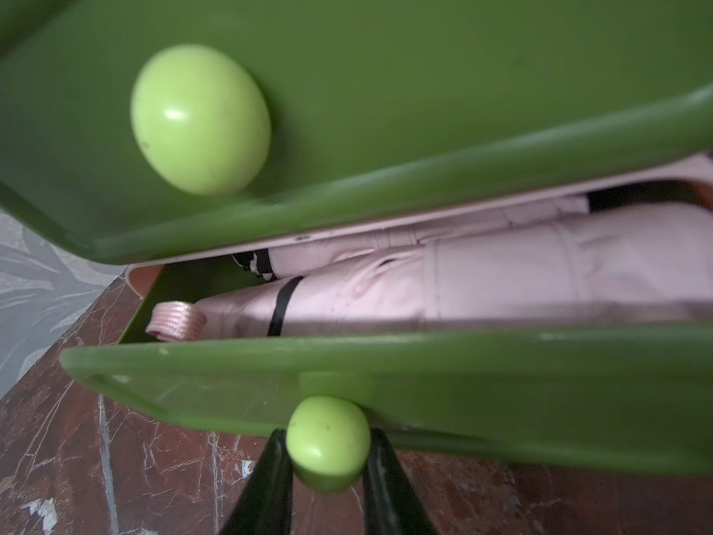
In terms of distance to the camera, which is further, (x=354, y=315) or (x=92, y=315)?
(x=92, y=315)

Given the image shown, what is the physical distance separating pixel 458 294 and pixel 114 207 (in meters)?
0.10

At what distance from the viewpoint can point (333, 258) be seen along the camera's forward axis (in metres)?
0.10

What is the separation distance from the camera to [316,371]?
71mm

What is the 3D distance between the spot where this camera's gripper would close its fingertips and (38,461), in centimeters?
35.3

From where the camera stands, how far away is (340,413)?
79mm

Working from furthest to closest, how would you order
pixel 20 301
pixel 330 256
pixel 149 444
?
pixel 20 301 → pixel 149 444 → pixel 330 256

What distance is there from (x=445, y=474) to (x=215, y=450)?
0.16 m

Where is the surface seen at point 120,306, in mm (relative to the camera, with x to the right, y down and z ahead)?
(-316, 48, 370)

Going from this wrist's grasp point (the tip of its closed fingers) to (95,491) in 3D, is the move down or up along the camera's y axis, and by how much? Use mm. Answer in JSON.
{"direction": "down", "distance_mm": 116}

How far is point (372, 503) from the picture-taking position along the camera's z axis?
71mm

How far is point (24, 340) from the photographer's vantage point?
0.39 meters

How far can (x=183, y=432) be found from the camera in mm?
229

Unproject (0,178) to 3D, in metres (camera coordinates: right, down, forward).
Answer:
(-0.104, -0.024, 0.077)

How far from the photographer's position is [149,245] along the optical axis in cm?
9.2

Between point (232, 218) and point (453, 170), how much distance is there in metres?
0.06

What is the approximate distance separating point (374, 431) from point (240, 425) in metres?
0.06

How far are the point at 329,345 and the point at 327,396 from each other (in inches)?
0.99

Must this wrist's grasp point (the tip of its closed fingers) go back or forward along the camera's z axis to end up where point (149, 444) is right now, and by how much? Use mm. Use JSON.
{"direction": "forward", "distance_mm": 137}

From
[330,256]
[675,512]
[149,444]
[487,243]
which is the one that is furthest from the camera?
[149,444]

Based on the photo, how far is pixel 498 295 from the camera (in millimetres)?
69

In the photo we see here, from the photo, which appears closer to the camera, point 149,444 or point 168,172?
point 168,172

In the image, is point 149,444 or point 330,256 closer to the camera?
point 330,256

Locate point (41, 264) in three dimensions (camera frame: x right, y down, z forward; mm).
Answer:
(-460, -4, 391)

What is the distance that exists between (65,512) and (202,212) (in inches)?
11.91

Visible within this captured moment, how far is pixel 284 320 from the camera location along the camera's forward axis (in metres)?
0.09

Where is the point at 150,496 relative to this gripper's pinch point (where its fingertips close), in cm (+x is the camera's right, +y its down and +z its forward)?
(-14.1, 10.6, 10.9)
